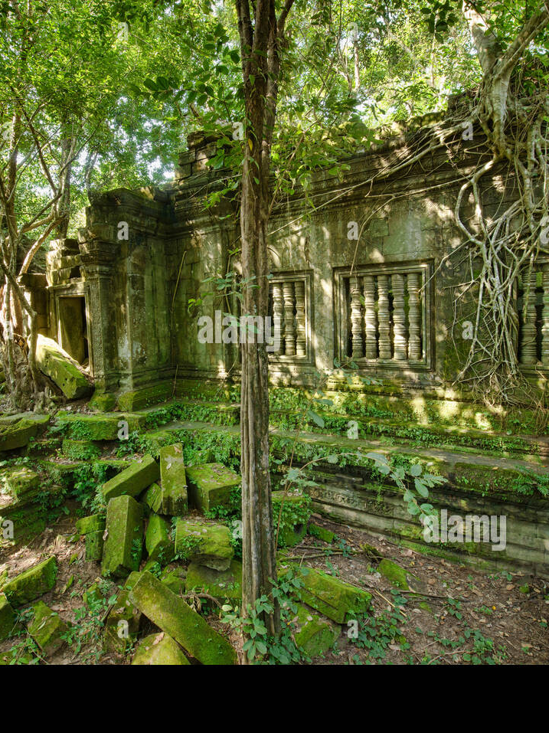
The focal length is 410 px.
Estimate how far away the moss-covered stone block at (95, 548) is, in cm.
412.5
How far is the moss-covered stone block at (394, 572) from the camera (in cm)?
366.4
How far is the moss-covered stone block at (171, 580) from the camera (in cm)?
347.1
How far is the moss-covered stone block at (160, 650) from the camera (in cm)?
252.7
